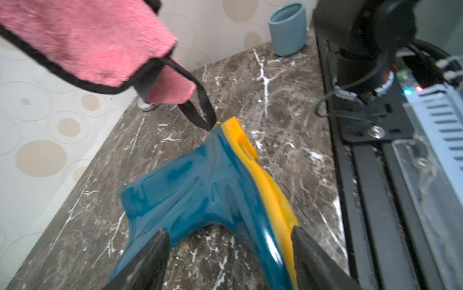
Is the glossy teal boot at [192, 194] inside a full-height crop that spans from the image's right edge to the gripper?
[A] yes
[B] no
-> [B] no
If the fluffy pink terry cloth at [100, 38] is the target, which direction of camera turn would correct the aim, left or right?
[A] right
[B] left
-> [B] left
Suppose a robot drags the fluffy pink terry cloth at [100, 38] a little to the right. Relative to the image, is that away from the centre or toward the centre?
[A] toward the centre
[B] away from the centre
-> [A] toward the centre
